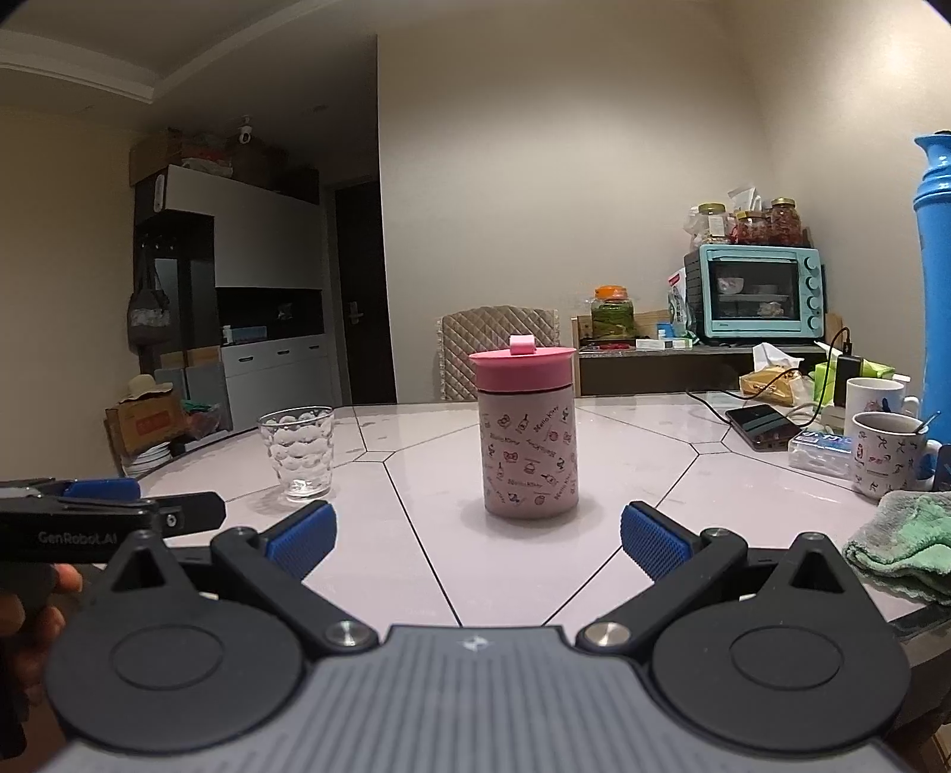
Prompt: From the camera's view, can you rule out the pink bottle near (526, 393) being to the right of the phone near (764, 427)? Answer in JSON.
Response: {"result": "yes"}

Prompt: Which way should a wrist camera swing, right or left, to re-center its view from the phone to the pink bottle near (526, 393)? Answer in JSON.
Response: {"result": "left"}

